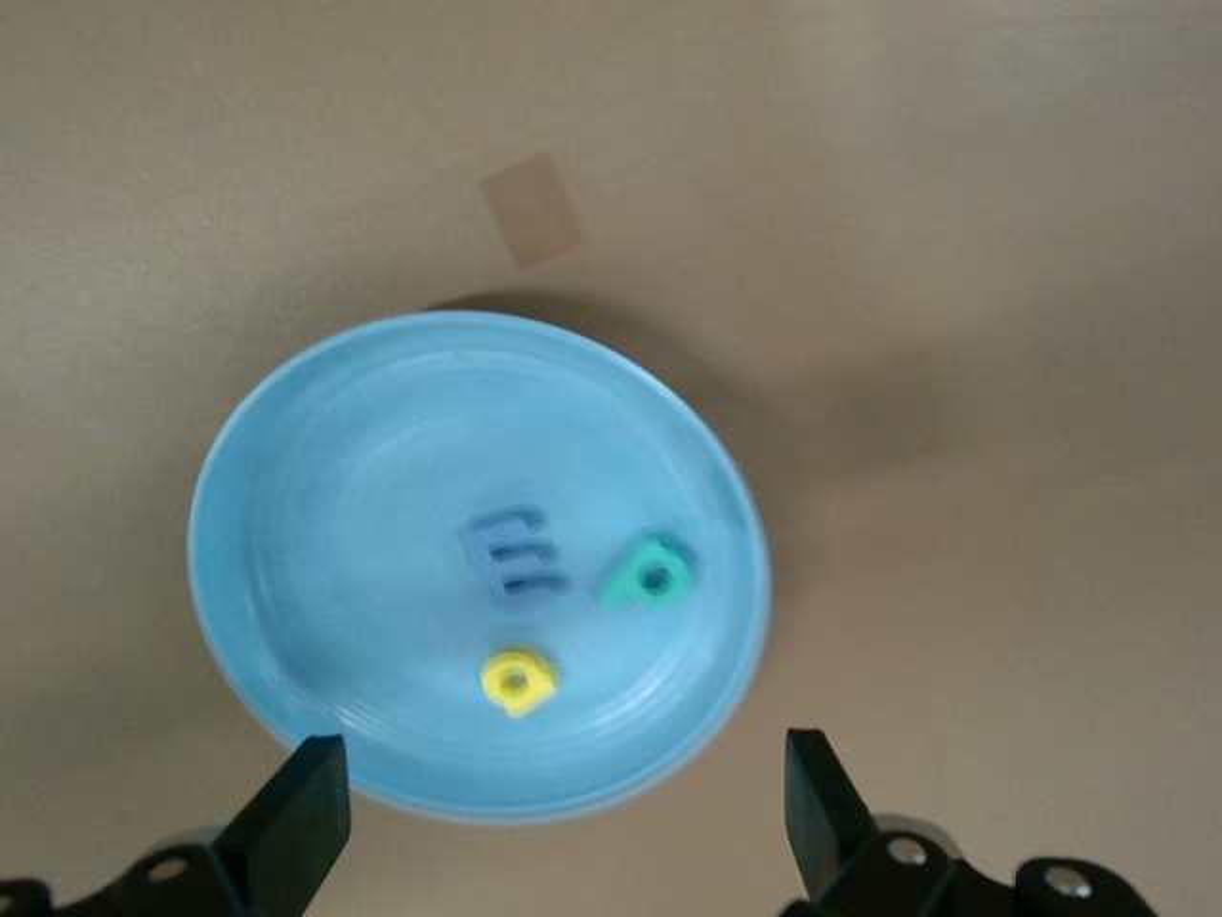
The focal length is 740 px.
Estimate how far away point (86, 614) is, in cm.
28.9
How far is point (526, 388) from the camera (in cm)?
24.7
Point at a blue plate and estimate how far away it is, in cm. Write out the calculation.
Pixel: (308, 574)
Edges: (197, 482), (760, 651)
Span in pixels = √((760 − 197)² + (651 − 482)²) = 588 px
Real span ≈ 19.6 cm
Depth = focal length × real span ÷ span in pixels = 740 × 19.6 ÷ 588 = 24.7 cm
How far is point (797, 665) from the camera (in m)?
0.29
